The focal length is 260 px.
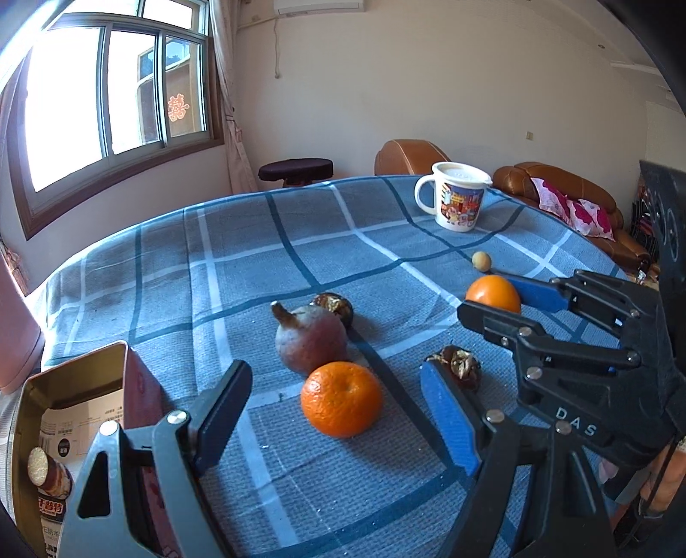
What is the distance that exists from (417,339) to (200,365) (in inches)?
7.04

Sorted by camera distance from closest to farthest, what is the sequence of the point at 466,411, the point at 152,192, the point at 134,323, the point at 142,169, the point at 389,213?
the point at 466,411
the point at 134,323
the point at 389,213
the point at 142,169
the point at 152,192

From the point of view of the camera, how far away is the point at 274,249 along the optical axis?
331mm

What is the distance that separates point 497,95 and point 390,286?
2.74 m

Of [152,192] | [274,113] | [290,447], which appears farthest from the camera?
[274,113]

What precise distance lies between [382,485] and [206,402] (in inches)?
4.22

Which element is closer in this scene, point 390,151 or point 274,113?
point 390,151

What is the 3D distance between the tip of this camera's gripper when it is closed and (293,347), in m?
0.04

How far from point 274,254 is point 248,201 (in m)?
0.10

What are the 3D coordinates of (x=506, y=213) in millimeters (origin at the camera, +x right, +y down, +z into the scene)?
(304, -142, 379)

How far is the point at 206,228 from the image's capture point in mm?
324

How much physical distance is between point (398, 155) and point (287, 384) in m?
1.45

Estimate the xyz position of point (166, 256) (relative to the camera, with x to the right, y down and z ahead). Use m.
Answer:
(-0.224, -0.049, 0.293)

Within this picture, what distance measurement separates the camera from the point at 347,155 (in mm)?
2187

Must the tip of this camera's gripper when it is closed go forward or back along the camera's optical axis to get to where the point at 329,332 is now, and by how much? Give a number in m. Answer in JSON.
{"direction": "forward", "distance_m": 0.036}

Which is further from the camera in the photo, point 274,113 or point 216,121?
point 274,113

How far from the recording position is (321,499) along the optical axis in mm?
111

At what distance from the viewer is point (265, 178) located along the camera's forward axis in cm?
185.1

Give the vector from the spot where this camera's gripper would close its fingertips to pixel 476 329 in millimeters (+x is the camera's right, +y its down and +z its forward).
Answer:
(82, -14, 4)

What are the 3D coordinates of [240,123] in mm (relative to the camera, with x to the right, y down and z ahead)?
(-908, -1623, 1999)

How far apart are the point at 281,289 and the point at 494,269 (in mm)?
267

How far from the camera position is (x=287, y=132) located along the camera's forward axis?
2071mm

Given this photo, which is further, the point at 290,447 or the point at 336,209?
the point at 336,209

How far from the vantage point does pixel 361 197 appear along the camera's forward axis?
40.1 cm

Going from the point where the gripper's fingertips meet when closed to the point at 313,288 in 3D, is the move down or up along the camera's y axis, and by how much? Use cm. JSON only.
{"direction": "up", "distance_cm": 4.0}

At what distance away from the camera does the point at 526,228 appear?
0.34 m

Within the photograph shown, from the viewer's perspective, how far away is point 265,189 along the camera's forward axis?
7.287 ft
